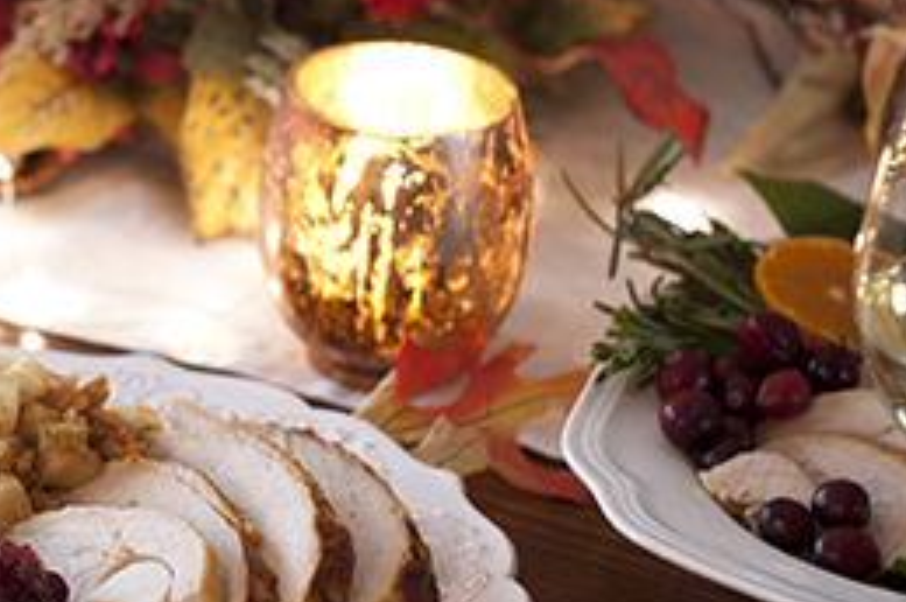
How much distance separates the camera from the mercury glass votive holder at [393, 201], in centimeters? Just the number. 95.6
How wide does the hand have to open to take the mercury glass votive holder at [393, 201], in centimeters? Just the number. 8.8
